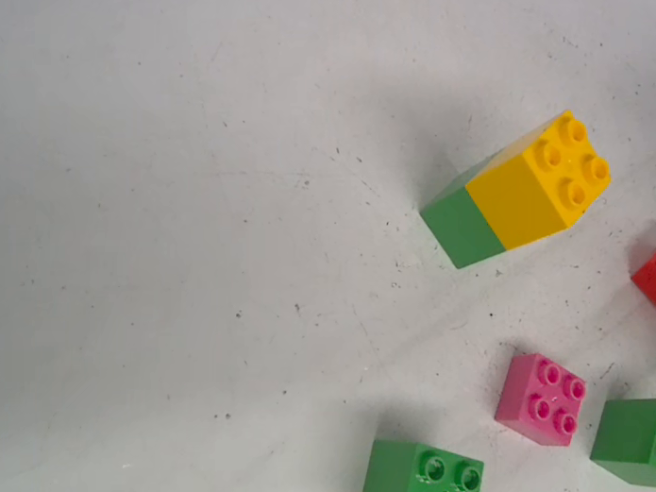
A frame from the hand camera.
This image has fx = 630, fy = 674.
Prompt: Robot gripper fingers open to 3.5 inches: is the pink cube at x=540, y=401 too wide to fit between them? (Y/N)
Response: N.

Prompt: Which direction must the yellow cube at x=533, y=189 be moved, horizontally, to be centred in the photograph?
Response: left

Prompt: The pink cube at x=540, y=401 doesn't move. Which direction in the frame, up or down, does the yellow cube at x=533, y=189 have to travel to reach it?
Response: down

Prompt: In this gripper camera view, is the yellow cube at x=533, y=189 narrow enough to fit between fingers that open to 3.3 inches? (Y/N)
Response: Y.

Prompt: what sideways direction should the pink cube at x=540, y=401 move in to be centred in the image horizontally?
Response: left

